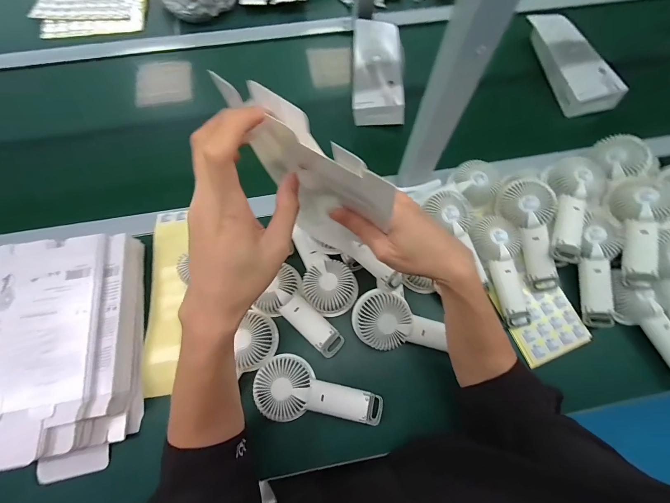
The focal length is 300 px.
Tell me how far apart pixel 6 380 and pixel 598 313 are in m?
0.835

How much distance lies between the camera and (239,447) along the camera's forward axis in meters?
0.339

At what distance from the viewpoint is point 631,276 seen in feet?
1.482

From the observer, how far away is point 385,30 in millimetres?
637

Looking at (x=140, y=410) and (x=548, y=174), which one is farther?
(x=548, y=174)

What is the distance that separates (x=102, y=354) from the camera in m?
0.419

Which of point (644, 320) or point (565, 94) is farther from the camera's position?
point (565, 94)

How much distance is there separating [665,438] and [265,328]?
155.3 centimetres

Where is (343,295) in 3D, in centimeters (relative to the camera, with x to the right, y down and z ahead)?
(1.4, 7.0, 47.3)

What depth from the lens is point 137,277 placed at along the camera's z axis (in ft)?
1.611

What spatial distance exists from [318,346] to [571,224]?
436mm

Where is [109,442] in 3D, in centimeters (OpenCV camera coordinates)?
(-30.6, 26.1, 42.0)

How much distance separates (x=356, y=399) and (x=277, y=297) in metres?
0.184

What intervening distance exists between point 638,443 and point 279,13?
187.3 cm

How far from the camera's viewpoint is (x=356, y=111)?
59.3 cm

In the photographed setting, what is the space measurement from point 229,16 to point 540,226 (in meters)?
0.801

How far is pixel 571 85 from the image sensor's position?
593mm

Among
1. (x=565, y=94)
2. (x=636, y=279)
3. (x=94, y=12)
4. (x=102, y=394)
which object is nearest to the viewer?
(x=102, y=394)

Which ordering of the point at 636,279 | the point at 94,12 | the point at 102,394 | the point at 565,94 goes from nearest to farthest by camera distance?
the point at 102,394, the point at 636,279, the point at 565,94, the point at 94,12

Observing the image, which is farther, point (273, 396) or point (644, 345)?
point (644, 345)

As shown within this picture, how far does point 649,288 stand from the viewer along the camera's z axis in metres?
0.442

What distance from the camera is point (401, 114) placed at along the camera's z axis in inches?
23.08

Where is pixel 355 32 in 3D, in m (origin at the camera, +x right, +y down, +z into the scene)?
(0.044, -0.458, 0.637)
